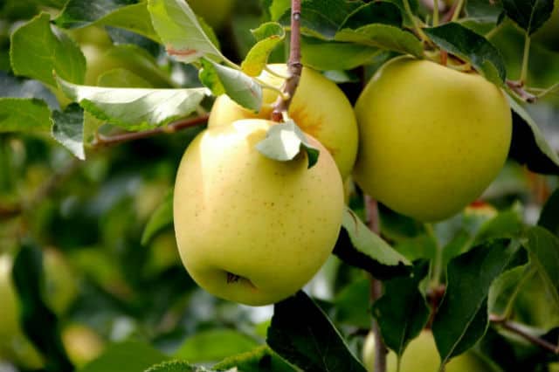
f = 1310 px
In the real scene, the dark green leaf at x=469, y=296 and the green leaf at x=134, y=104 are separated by 208mm, point to point.
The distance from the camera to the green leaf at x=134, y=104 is 565mm.
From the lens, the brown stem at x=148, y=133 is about 699mm away.
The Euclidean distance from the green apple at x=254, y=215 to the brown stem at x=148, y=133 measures 173mm.
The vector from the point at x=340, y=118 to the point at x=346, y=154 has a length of 17mm.
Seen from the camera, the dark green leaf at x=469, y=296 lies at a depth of 663mm.
